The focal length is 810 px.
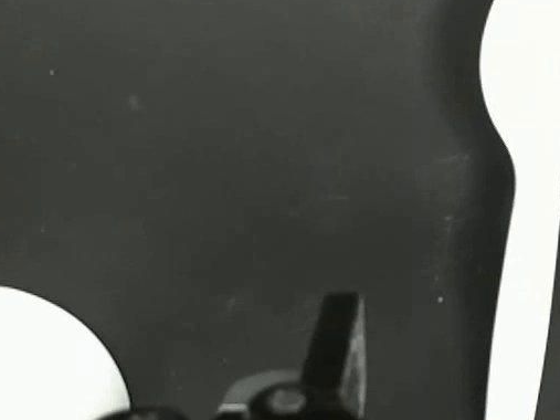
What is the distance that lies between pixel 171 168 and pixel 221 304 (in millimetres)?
35

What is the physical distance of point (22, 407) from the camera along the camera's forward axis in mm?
169

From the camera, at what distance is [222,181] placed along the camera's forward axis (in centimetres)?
19.6

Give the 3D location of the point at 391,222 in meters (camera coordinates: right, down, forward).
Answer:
(0.027, 0.003, 0.194)

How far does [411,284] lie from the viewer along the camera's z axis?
19.7cm

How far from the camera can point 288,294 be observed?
200 mm

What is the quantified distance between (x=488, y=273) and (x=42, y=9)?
11.8 centimetres

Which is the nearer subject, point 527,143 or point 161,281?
point 527,143

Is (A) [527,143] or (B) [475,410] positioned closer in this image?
(A) [527,143]

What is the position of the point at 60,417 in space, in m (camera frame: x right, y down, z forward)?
(-0.044, 0.043, 0.178)

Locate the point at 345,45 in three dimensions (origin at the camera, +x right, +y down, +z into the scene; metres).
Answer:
(0.015, -0.037, 0.185)

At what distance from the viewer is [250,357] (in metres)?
0.205

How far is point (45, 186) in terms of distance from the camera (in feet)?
0.657

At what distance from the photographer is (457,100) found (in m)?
0.185

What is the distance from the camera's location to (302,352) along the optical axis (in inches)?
8.01

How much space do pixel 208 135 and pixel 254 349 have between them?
54mm

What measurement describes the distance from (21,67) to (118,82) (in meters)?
0.021

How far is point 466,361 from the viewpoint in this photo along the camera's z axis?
20.0cm

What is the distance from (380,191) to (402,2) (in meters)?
0.044
